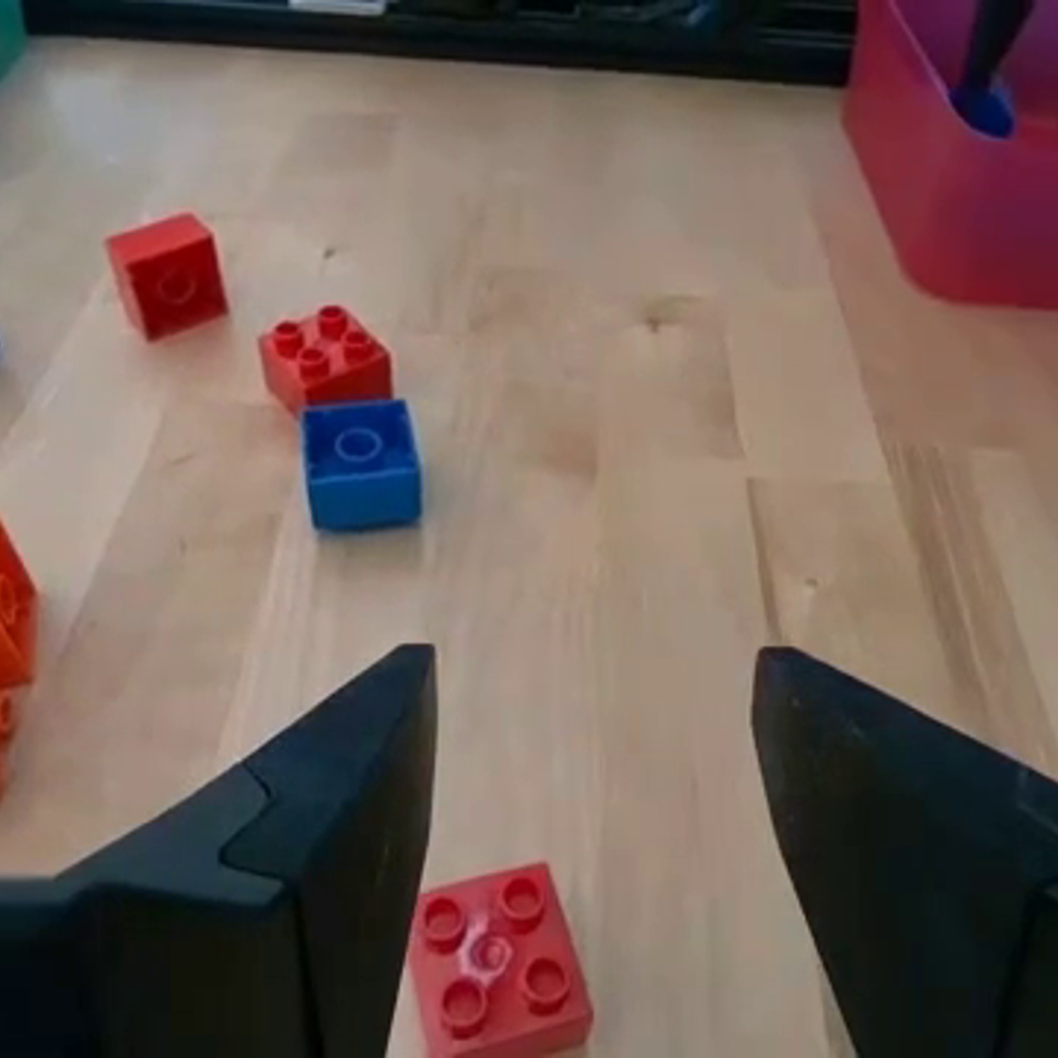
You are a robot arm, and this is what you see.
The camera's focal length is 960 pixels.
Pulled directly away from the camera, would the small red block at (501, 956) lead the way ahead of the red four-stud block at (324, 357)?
No.

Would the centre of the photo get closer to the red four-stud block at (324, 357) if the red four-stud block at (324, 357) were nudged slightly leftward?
No.

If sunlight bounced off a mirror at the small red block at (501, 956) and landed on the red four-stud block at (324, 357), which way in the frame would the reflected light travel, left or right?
Left.

